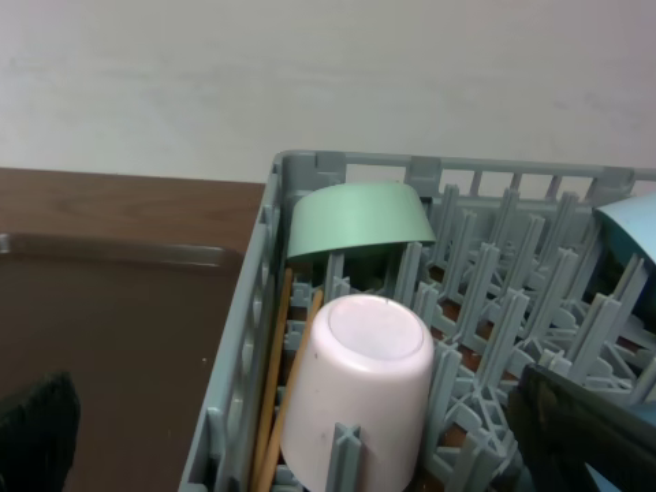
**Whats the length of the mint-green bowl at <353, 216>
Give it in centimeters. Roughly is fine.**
I'd guess 10 centimeters.

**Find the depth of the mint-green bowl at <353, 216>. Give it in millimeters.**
It's about 309 millimeters away.

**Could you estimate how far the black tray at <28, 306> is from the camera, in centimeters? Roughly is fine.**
The black tray at <28, 306> sits about 38 centimeters away.

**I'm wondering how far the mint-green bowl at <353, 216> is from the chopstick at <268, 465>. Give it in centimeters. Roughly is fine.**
About 17 centimeters, straight-line.

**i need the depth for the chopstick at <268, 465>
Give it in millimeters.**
Around 238 millimeters.

